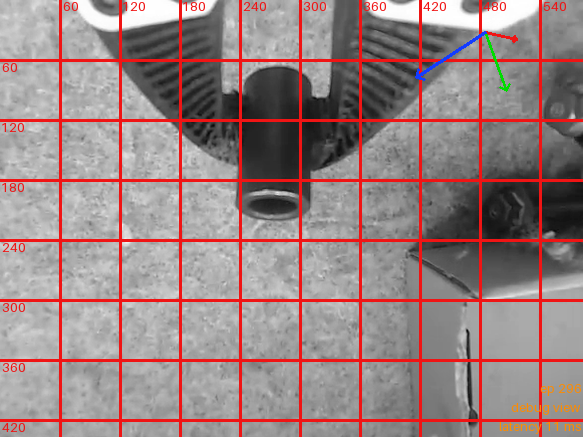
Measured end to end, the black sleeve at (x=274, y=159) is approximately 0.038 meters.
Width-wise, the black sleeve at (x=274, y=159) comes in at 0.017 meters.
